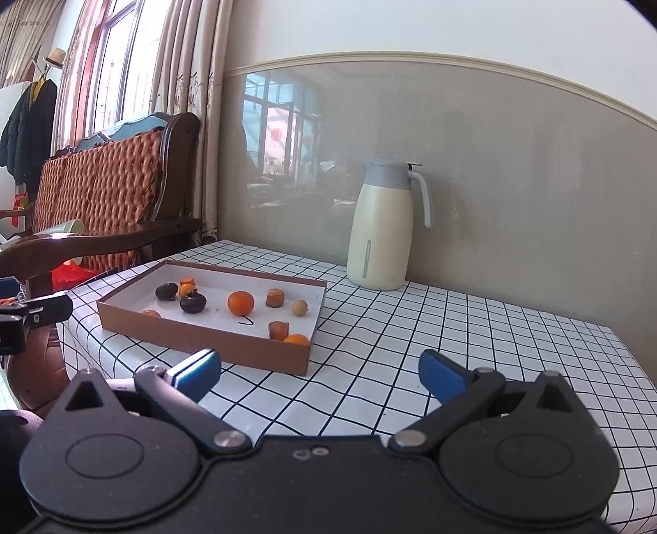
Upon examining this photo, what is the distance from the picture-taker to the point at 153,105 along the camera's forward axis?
0.855 m

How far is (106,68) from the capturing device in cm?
132.7

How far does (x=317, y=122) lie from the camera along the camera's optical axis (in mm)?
735

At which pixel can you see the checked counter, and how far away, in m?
[410, 349], 0.436 m

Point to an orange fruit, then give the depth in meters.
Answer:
(295, 339), 0.383 meters

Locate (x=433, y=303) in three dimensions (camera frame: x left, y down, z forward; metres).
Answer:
(-0.232, 0.050, 0.603)

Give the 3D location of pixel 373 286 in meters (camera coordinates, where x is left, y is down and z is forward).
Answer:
(-0.109, 0.016, 0.639)

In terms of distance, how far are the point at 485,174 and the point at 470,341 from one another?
38.7cm

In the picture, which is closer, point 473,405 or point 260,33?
point 473,405

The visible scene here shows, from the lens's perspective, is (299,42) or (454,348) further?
(299,42)

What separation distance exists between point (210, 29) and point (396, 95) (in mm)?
667

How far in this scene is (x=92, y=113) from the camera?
1.429 meters

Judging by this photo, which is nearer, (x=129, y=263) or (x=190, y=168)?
(x=129, y=263)

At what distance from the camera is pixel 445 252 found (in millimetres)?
688

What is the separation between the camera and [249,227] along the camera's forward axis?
2.993 feet

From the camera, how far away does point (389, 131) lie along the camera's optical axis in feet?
2.184

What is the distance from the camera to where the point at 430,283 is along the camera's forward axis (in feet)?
2.367

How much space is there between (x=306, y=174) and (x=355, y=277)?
0.326m

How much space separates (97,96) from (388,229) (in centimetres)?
219.2
